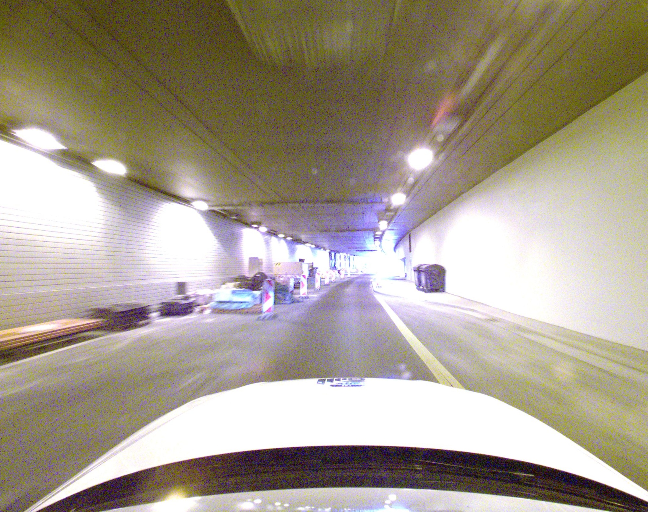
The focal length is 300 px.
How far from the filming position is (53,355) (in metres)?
5.46

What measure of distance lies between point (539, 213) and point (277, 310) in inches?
327

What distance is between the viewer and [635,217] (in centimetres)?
466

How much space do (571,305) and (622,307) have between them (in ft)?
3.96

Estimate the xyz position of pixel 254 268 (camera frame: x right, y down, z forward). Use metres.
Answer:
(-4.33, 0.79, 18.83)

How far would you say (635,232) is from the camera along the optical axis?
463 centimetres

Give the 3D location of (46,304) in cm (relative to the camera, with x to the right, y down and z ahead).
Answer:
(-636, 110, 706)

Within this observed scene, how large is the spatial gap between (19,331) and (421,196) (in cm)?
1260

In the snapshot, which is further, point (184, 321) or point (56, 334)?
point (184, 321)

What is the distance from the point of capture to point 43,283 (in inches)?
280

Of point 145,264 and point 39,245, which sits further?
point 145,264

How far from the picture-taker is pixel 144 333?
732 centimetres

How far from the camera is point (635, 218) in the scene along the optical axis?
4646 millimetres

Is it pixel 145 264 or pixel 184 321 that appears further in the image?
pixel 145 264

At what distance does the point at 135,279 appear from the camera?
9937 millimetres

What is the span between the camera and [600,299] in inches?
210

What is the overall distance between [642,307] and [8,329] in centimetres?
1170

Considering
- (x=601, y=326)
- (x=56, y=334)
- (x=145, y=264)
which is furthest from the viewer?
(x=145, y=264)

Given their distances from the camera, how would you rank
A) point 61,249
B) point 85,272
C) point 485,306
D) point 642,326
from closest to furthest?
point 642,326
point 61,249
point 85,272
point 485,306

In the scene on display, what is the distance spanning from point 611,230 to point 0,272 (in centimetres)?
1175

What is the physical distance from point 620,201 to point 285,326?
23.8 ft

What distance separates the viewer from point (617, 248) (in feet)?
16.3

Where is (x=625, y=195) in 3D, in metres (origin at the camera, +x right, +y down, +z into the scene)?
(5.10, -1.01, 4.81)
